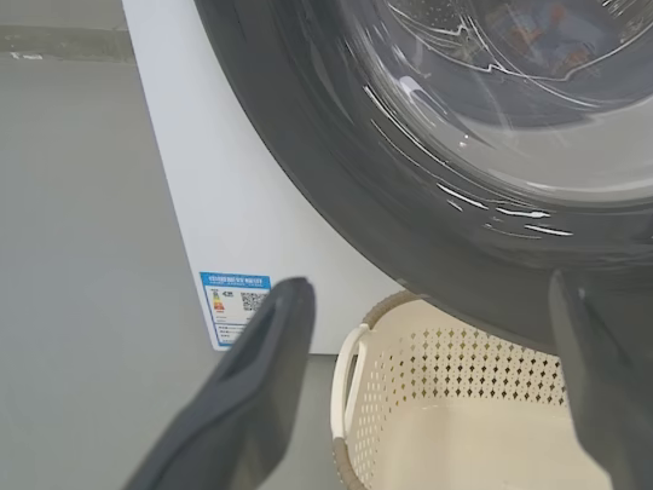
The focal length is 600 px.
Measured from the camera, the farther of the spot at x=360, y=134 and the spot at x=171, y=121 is the spot at x=171, y=121.
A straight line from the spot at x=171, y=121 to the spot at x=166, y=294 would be 31.9 cm long.
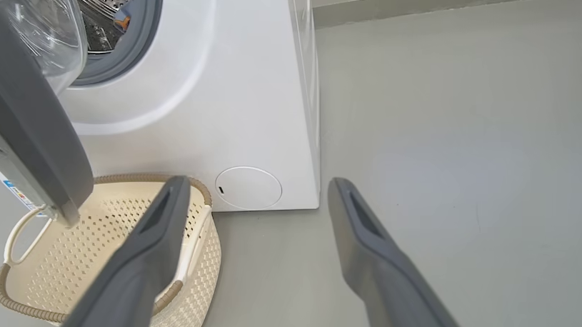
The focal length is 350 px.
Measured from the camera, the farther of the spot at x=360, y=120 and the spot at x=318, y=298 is the spot at x=360, y=120.
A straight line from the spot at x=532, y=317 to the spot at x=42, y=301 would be 64.1 cm long.
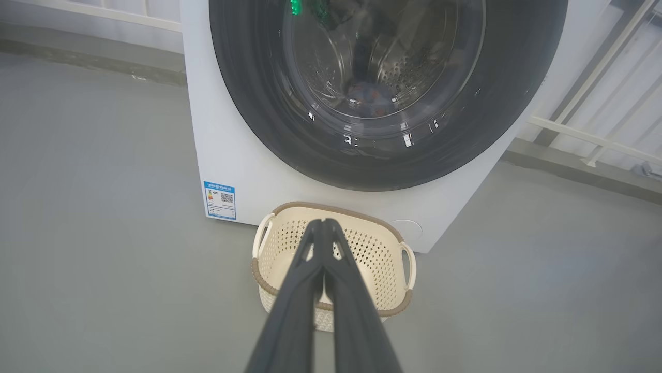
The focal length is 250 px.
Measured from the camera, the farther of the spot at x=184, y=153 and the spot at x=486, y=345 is the spot at x=184, y=153.
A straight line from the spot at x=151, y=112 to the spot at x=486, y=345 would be 121.0 cm long.
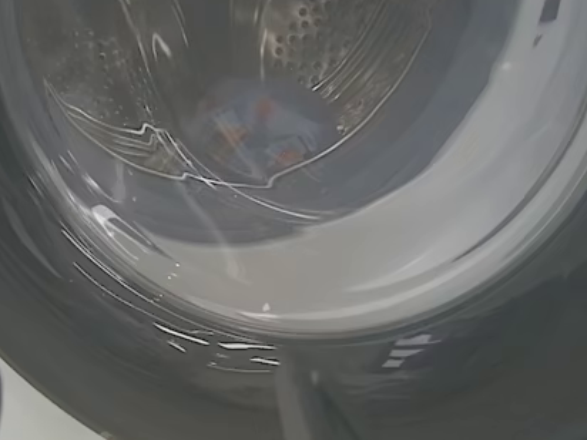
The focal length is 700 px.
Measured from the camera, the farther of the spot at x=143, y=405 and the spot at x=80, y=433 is the spot at x=80, y=433.
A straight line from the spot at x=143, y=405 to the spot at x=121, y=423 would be 1.8 cm long.
